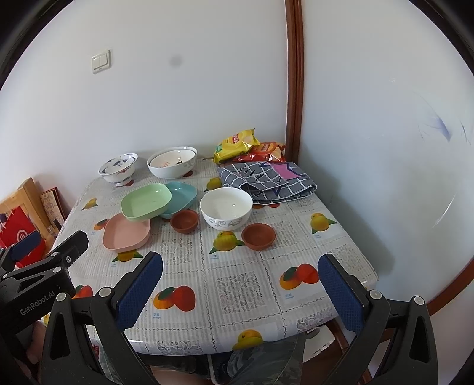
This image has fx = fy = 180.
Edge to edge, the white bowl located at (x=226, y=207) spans 12.1 cm.
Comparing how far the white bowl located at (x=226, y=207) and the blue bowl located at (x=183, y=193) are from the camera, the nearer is the white bowl.
